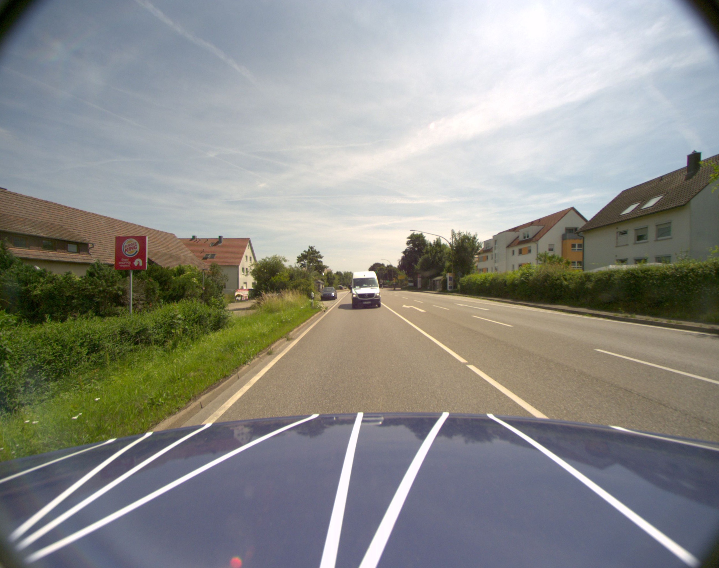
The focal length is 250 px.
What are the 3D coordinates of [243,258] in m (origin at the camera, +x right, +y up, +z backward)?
(-23.22, 5.59, -50.08)

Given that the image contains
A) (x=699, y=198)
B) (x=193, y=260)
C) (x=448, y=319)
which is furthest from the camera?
(x=193, y=260)

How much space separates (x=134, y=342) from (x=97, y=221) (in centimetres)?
3190

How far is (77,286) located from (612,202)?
50.3 m

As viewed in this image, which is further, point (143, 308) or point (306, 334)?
point (143, 308)

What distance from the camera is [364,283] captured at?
1958 centimetres

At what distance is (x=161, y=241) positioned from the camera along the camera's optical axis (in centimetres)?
3493

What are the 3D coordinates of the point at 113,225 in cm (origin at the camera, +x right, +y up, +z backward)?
(-2856, 710, -2913)

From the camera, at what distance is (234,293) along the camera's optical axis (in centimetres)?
3978

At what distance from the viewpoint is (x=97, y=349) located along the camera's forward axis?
17.9 feet

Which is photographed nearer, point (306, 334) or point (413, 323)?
point (306, 334)

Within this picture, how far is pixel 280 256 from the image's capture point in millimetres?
26990

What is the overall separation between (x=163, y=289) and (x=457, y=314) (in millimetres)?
22711

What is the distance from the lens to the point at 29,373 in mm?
4310

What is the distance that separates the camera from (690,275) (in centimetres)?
810

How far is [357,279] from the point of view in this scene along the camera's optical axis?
1797cm

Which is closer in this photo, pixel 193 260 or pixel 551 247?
pixel 193 260

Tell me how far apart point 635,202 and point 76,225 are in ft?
182

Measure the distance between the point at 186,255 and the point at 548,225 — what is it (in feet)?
190

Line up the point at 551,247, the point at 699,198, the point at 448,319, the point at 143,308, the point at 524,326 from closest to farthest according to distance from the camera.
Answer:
the point at 524,326 < the point at 448,319 < the point at 143,308 < the point at 699,198 < the point at 551,247

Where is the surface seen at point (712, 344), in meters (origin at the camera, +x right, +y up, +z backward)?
(8.37, -1.36, -6.01)

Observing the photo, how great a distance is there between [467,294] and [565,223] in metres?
25.2

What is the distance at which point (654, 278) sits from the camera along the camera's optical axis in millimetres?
9187
